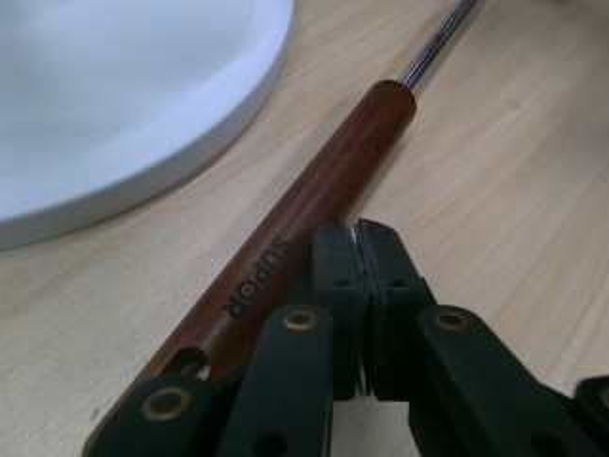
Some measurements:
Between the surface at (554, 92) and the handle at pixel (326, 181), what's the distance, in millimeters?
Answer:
128 mm
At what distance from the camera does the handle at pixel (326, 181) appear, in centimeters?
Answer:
10.3 cm
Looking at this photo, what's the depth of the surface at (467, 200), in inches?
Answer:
5.3 in
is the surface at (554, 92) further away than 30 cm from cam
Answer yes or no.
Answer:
No
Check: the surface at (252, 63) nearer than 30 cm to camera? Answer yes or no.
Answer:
Yes
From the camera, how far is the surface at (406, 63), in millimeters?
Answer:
157 mm
